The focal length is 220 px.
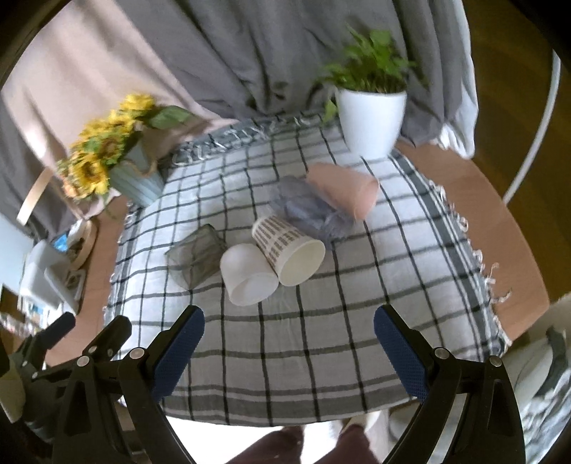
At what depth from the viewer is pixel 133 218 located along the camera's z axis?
468 millimetres

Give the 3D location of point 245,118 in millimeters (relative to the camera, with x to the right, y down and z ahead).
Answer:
(-112, -326, 492)

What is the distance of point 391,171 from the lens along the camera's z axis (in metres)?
0.377

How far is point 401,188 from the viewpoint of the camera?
1.157 ft

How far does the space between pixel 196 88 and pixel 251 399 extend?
0.662 m

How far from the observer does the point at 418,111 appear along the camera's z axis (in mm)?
360

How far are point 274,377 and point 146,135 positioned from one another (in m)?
0.592

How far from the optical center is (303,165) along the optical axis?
42.9 centimetres

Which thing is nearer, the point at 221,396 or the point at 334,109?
the point at 221,396

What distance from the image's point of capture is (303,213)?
29.3cm

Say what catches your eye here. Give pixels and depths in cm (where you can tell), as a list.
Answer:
- patterned paper cup (289, 246): 26.0 cm
- white cup (246, 275): 25.2 cm
- checked cloth (321, 328): 26.5 cm
- pink cup (346, 188): 29.5 cm
- clear bluish cup (311, 210)
- white plant pot (371, 117): 31.9 cm

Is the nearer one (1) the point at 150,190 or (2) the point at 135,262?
(2) the point at 135,262

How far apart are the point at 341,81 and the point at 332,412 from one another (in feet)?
1.582

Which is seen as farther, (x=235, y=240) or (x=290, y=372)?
(x=235, y=240)

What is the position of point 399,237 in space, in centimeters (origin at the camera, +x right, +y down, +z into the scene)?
(17.0, -1.1, 30.7)

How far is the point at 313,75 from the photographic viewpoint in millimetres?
381

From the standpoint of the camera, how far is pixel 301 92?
414 mm

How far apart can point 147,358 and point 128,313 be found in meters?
0.378
